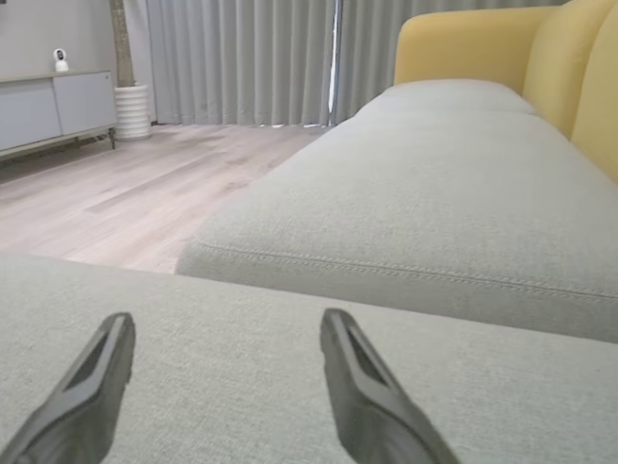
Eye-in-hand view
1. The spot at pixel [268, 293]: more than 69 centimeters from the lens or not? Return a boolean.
False
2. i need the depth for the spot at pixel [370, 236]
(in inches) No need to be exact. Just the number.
21
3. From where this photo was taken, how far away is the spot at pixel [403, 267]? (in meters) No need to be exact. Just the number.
0.49
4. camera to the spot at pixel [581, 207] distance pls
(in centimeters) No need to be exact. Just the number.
59
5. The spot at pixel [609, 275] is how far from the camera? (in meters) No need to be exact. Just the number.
0.47
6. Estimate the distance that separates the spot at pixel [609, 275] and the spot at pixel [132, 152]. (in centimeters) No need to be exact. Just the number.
291
